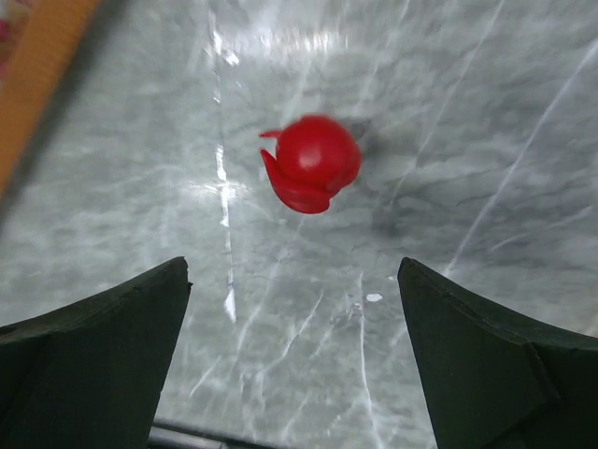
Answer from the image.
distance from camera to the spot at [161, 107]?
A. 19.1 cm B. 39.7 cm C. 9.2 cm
A
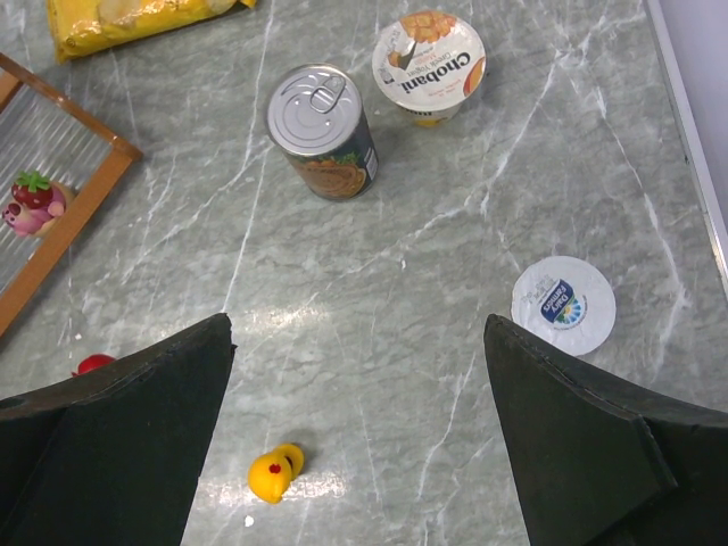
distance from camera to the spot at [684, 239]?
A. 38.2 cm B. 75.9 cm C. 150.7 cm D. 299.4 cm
A
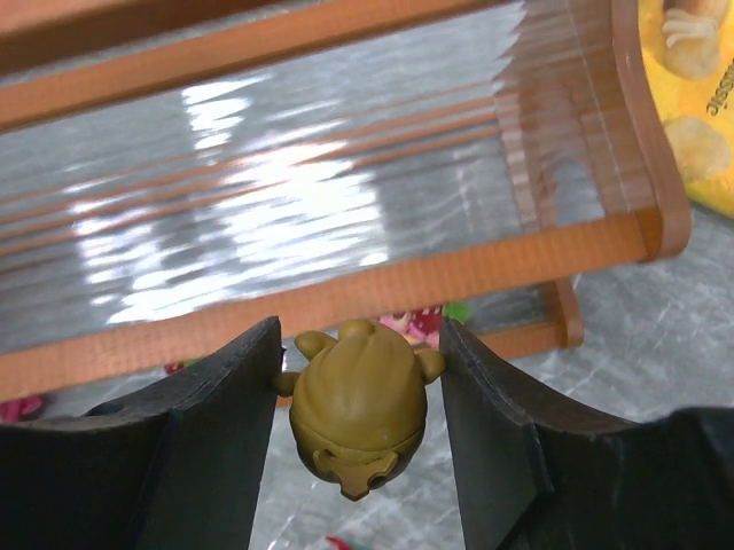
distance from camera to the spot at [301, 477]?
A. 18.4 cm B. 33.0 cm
B
